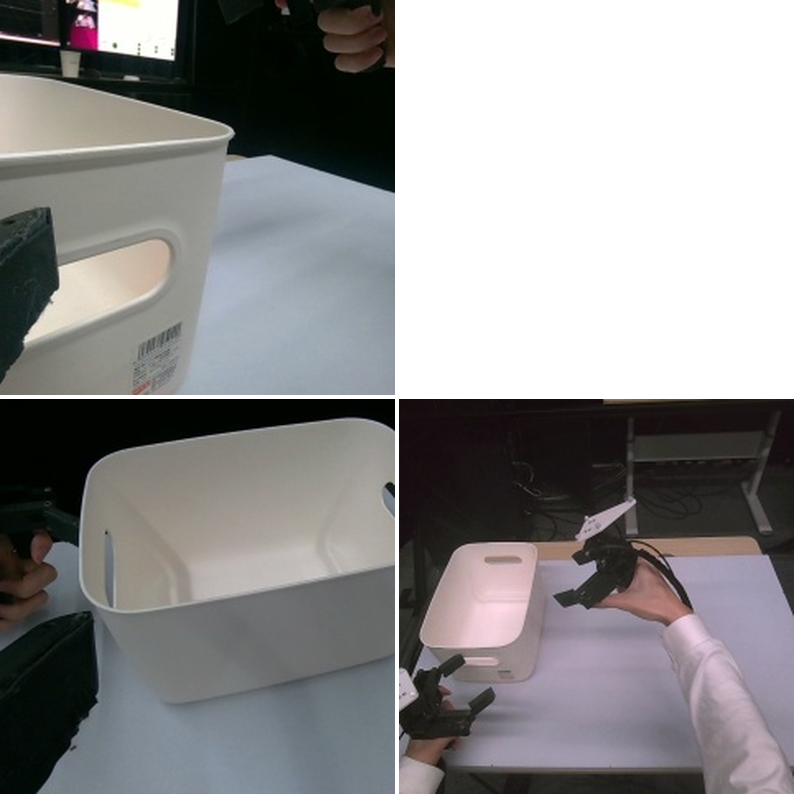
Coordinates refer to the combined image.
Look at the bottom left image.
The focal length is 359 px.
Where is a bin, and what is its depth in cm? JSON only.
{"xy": [273, 638], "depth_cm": 24.8}
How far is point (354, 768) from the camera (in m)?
0.279
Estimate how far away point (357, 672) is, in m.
0.331
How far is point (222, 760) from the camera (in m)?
0.286
